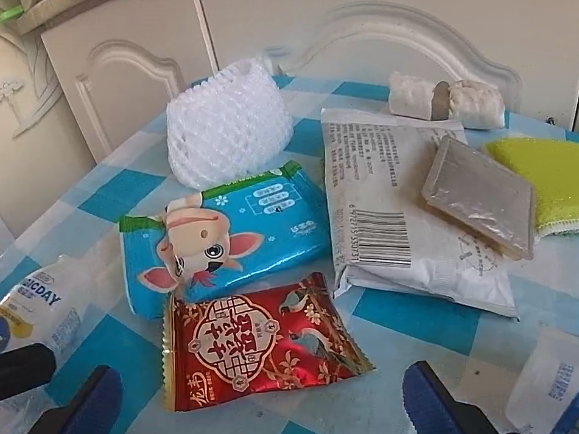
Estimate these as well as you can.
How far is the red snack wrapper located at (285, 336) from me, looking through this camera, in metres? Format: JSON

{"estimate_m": 0.146}

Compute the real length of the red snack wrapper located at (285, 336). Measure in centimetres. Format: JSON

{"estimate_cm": 7.6}

